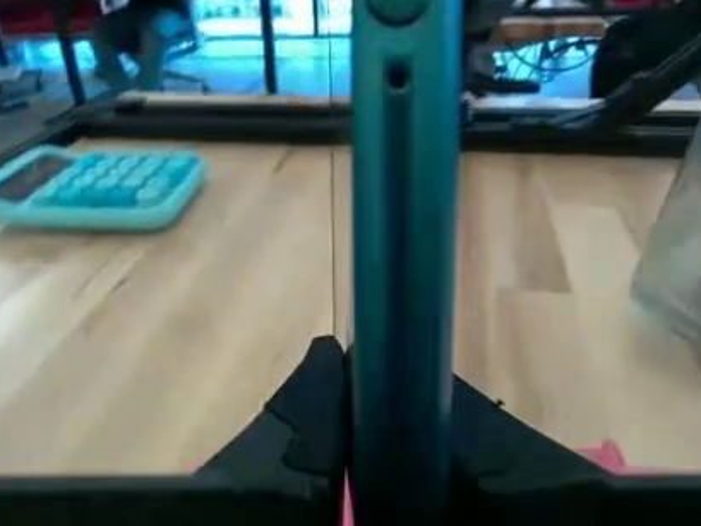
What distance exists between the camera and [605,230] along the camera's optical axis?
38.4 cm

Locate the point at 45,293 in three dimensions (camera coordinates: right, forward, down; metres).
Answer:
(-0.187, 0.327, 0.019)

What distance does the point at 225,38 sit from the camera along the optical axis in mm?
3518

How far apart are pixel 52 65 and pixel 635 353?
4.77 m

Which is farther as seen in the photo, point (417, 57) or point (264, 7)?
point (264, 7)

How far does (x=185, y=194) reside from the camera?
413 mm

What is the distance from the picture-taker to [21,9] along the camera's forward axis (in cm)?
376.6

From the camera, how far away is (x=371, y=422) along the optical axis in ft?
0.21

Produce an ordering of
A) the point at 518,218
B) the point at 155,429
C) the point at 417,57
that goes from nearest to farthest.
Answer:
the point at 417,57, the point at 155,429, the point at 518,218

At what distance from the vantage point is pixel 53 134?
54.6 cm

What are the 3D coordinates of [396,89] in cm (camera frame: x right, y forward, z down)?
(0.4, 5.5, -1.7)

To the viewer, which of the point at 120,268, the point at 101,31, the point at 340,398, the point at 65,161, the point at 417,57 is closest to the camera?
the point at 417,57

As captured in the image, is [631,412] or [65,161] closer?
[631,412]

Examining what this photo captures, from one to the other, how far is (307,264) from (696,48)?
36.4 cm

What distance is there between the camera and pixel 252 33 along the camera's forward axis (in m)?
3.52

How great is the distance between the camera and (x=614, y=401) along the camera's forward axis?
249mm

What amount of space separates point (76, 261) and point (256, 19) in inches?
138.32

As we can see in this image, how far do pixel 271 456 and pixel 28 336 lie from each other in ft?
0.94

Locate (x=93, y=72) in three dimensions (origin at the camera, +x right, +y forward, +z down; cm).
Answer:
(-172.4, 361.7, -127.5)

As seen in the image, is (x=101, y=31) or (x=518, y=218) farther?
(x=101, y=31)

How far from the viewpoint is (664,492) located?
0.118 feet

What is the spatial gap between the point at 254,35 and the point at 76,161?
133.60 inches

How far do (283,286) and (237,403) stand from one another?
3.83 inches
